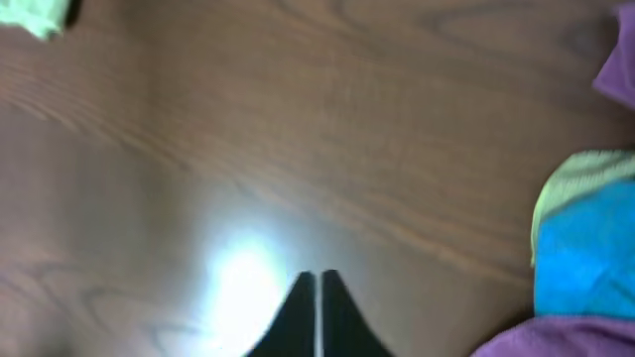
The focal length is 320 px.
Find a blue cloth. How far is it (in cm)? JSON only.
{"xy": [585, 253], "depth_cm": 26.9}
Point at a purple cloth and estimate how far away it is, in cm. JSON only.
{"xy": [550, 336], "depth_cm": 29.2}
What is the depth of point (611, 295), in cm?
27.3
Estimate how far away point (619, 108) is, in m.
0.30
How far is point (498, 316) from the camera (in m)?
0.33
